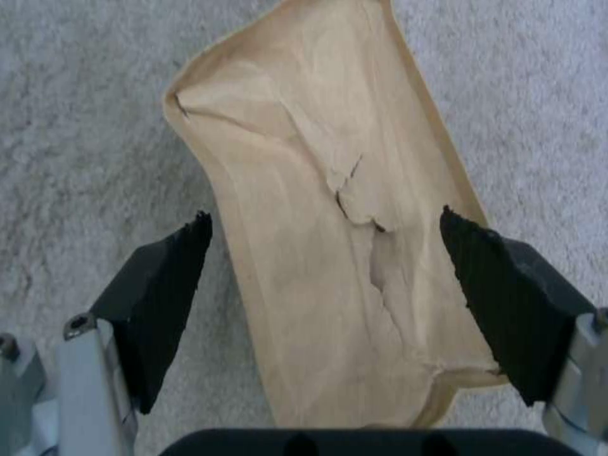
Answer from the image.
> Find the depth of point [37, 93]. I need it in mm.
147 mm.
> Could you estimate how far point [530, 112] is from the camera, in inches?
9.0 in.
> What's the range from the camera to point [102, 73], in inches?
6.1 in.
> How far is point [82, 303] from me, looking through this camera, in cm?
13.9 cm.
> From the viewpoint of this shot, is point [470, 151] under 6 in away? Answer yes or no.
No.
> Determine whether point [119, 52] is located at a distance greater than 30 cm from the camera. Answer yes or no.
No.
